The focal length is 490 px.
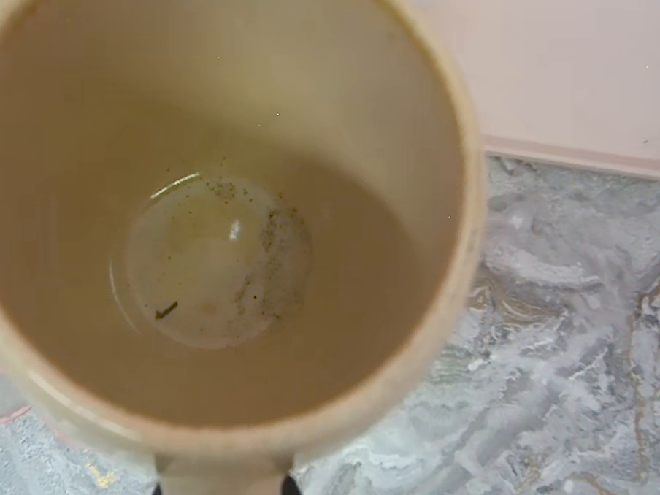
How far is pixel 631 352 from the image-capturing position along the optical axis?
0.271m

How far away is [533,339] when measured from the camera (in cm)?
26.4

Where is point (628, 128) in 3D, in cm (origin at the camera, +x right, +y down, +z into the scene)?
(14.3, -5.7, 28.1)

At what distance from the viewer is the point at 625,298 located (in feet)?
0.899

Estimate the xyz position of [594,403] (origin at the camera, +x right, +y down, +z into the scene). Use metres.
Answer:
(0.118, 0.067, 0.266)

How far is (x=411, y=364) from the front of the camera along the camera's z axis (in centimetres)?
7.2

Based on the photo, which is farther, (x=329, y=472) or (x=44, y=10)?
(x=329, y=472)

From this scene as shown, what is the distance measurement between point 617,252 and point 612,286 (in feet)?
0.052

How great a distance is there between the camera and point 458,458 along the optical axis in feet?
0.826

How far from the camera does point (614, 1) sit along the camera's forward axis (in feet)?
0.944

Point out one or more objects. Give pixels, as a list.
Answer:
- beige mug (204, 178)

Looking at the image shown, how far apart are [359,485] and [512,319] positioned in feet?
0.341

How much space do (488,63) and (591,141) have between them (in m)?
0.061

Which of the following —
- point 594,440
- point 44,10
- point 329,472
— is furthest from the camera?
point 594,440

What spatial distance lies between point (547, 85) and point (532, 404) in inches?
5.84

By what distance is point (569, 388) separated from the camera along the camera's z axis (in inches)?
10.41

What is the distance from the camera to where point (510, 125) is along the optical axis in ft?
0.892
